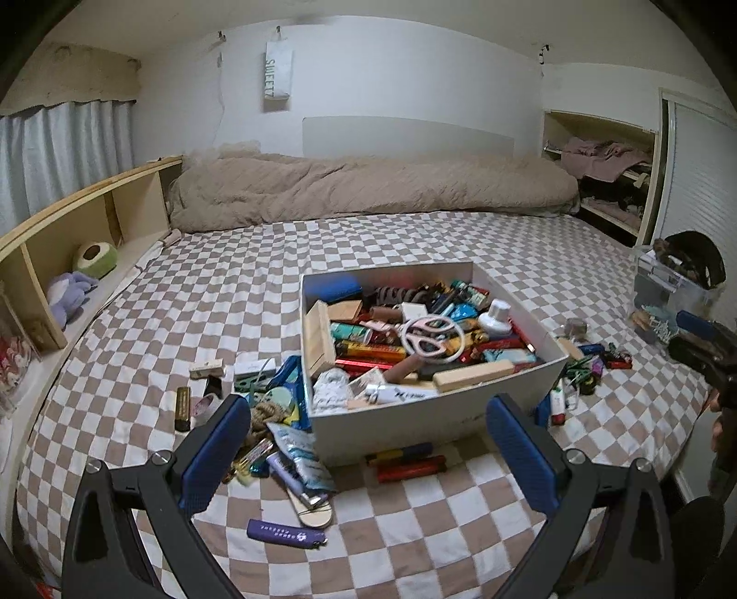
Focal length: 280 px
At which pixel can you see the checkered bed, and how far away, in m? Answer: (415, 544), 0.209m
